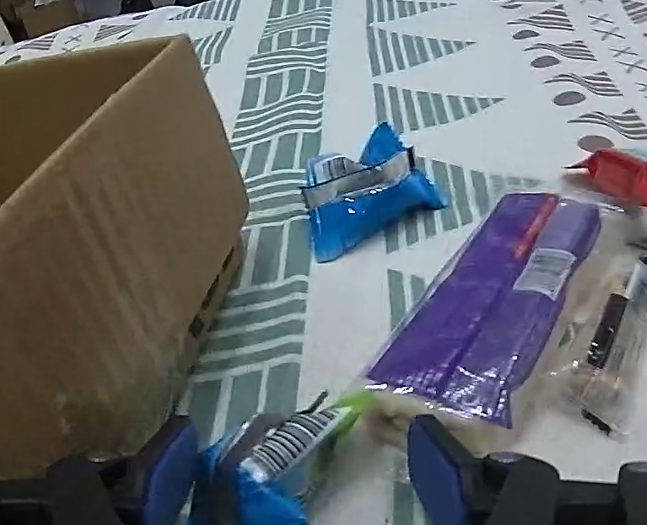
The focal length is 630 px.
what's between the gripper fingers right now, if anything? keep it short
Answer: A shiny blue and green packet with a barcode, not clear if it's gripped yet.
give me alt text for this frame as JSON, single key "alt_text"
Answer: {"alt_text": "Wrist camera view of a patterned cloth with a cardboard box on the left and blue, purple and red packets beside it"}
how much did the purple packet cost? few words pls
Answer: Can't tell from the photo.
How much farther into the scene does the purple packet @ (489, 324) lie than the open cardboard box @ (110, 256)? A rough figure will do.
Answer: 27 millimeters
